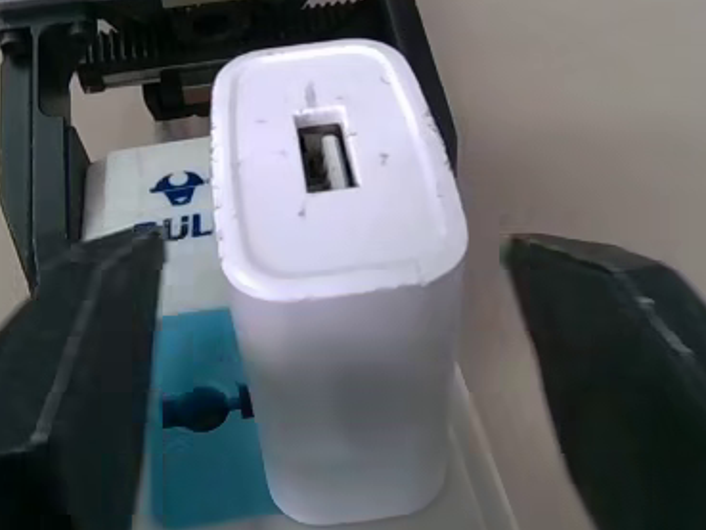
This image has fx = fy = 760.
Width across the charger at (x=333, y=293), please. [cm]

2.5

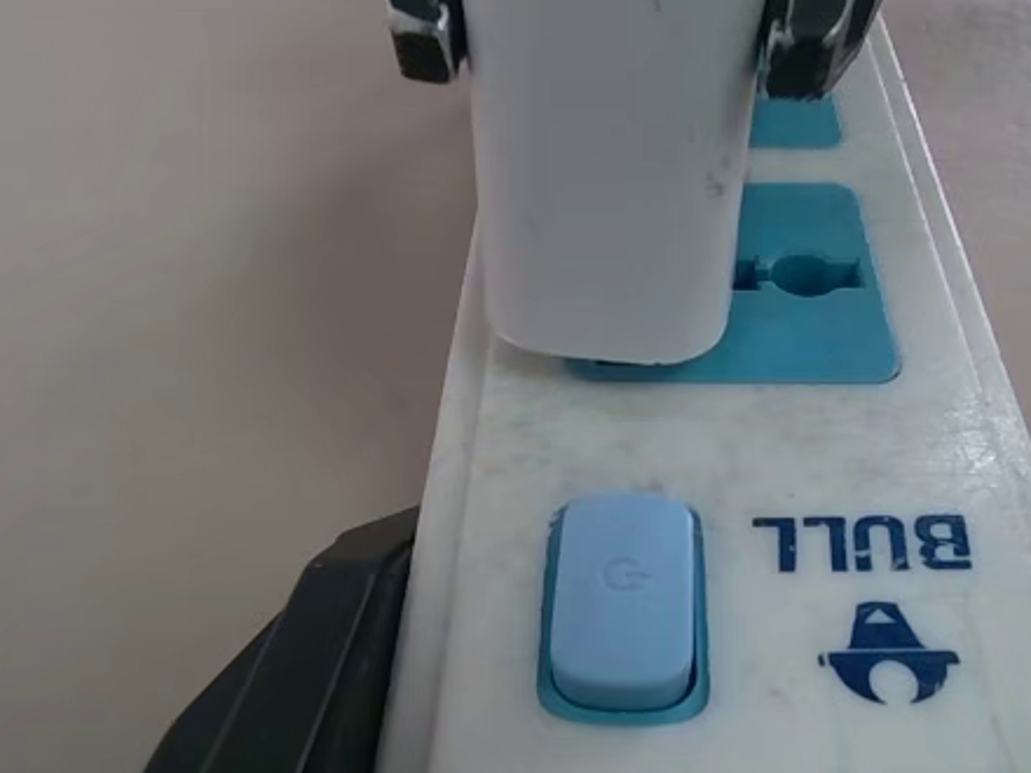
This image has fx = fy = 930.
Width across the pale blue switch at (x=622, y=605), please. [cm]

1.1

